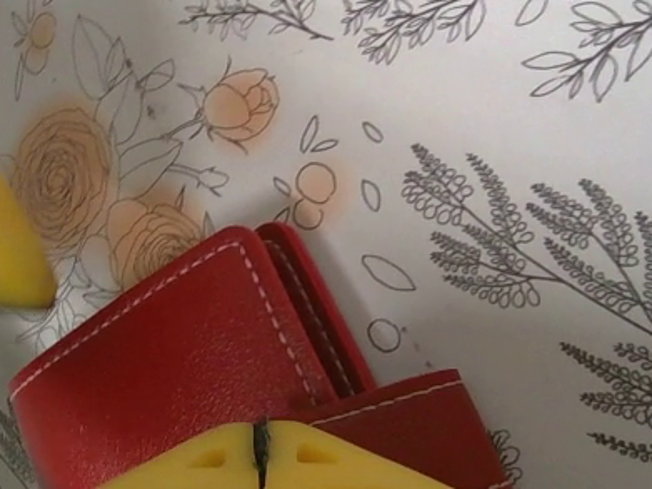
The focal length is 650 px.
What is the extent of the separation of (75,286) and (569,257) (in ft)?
0.366

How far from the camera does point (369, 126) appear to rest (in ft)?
0.413

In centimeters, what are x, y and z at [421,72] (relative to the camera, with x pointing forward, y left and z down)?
(12.2, -1.7, -3.2)

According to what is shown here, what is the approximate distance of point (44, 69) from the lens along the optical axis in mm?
168

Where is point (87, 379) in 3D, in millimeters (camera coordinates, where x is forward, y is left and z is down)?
(127, 48, 27)

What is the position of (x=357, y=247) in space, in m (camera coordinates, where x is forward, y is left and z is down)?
(0.125, -0.006, 0.001)

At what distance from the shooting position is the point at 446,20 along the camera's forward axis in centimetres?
12.1

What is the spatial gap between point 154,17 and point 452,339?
102 mm

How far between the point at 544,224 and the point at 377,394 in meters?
0.039

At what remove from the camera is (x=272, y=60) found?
136 mm

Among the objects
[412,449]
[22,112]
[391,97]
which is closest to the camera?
[412,449]

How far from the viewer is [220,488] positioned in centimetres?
7.2

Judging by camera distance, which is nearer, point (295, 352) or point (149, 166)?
point (295, 352)

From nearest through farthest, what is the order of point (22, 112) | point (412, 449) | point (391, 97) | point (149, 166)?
point (412, 449) < point (391, 97) < point (149, 166) < point (22, 112)

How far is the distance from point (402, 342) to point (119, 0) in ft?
0.360

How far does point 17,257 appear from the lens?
10.0 cm

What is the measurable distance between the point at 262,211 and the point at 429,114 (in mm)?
39

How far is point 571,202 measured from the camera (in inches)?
4.32

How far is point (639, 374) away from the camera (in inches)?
4.10

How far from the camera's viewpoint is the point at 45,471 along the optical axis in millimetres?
130

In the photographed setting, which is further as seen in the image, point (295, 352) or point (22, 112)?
point (22, 112)

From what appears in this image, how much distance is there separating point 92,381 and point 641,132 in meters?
0.107
